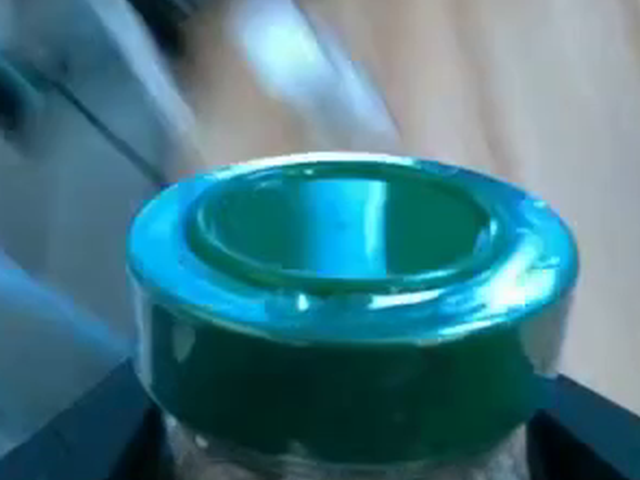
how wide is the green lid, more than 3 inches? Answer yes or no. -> no
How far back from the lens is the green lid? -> 2.5 inches
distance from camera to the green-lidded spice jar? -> 2.6 inches
